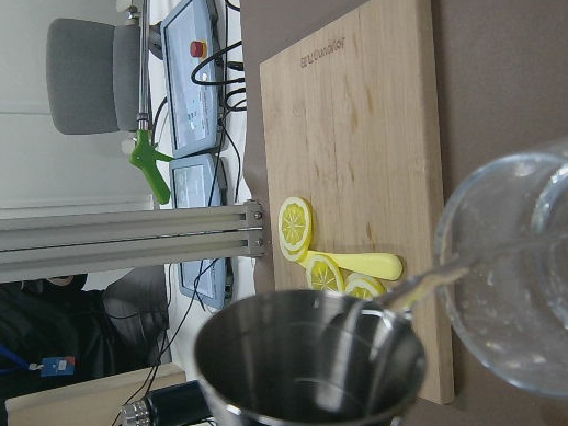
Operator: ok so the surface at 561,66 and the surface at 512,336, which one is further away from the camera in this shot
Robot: the surface at 561,66
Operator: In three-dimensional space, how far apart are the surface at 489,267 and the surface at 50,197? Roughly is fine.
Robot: roughly 2.4 meters
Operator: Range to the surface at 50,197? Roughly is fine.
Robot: roughly 2.3 meters
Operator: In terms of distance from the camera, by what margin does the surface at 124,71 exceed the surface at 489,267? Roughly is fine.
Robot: roughly 1.8 meters
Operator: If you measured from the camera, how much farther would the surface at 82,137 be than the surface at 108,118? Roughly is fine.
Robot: roughly 0.3 meters
